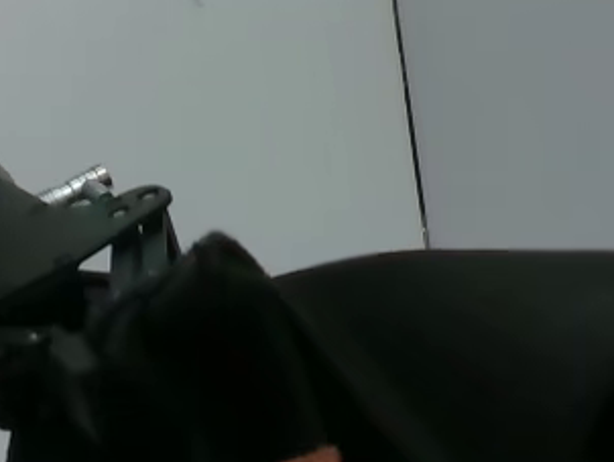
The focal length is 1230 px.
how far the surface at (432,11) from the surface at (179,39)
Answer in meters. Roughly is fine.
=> about 0.19 meters
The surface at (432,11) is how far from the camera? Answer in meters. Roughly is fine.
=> about 0.91 meters
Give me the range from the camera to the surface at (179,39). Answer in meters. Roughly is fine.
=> about 0.87 meters
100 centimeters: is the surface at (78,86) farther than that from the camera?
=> no
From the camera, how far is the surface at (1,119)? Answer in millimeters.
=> about 825 millimeters
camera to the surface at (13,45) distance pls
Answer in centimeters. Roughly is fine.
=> about 83 centimeters
